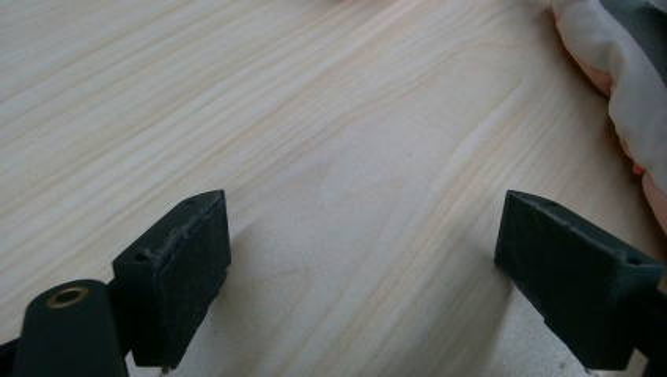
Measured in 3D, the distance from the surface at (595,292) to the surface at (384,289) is 5 cm.
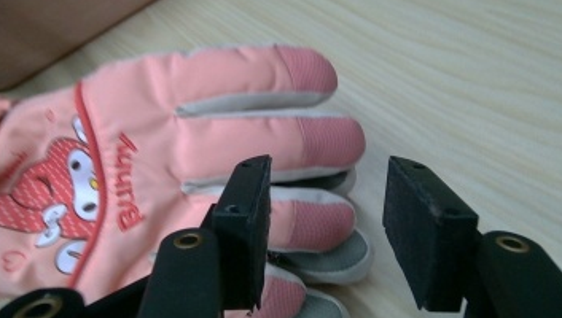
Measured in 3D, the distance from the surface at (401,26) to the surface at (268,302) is 21 cm.
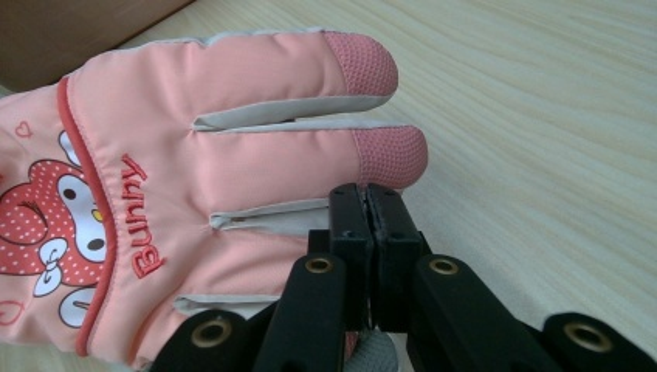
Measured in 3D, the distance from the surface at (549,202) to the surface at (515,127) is 4 cm.
